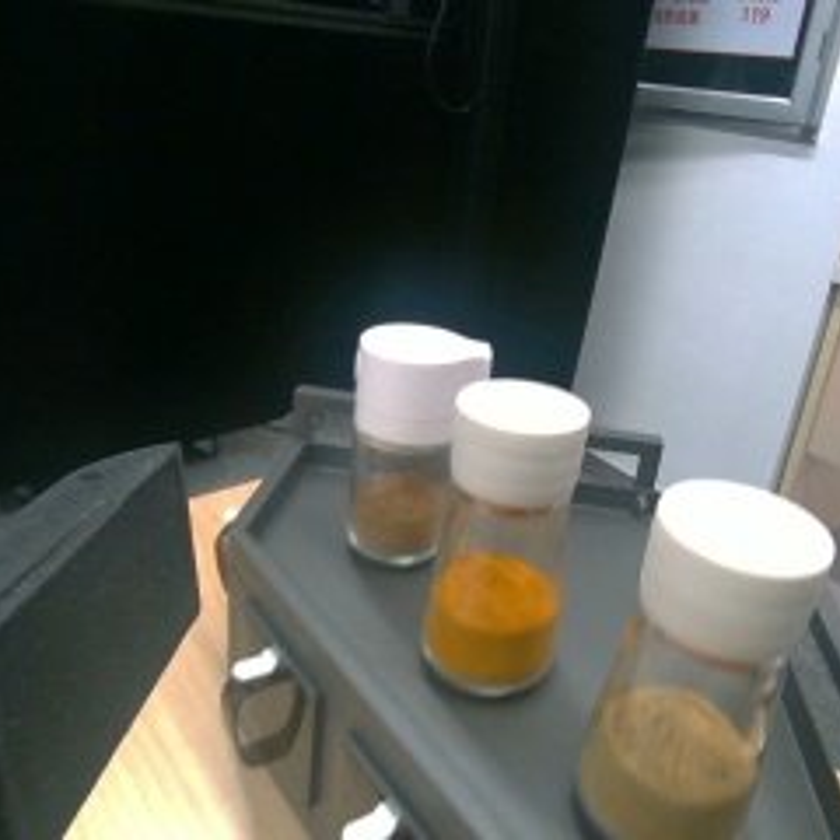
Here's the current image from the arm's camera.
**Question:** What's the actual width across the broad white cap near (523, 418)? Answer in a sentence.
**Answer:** Width-wise, the broad white cap near (523, 418) comes in at 0.051 m.

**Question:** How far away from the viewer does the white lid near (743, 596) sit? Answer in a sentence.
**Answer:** The distance between the lens and the white lid near (743, 596) is 0.231 m.

